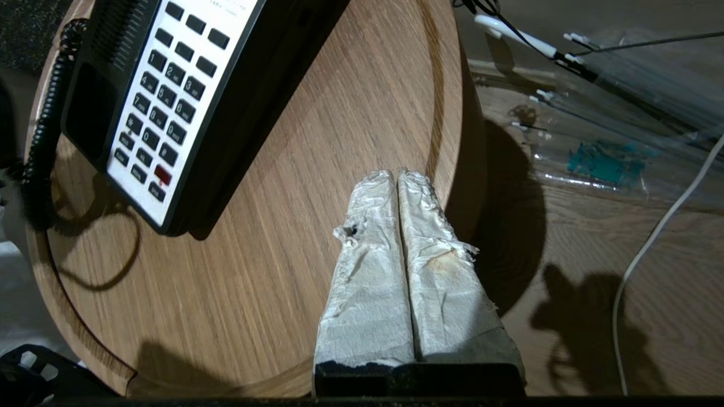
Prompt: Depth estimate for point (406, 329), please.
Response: Around 7.4 cm

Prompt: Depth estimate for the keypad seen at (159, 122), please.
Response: Around 24.4 cm

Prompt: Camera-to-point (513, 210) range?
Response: Around 74.6 cm

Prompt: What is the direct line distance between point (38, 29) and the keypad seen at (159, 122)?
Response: Around 37.8 cm

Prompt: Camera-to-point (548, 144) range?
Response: Around 64.0 cm

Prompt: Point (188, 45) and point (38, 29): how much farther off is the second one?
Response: Around 22.8 cm

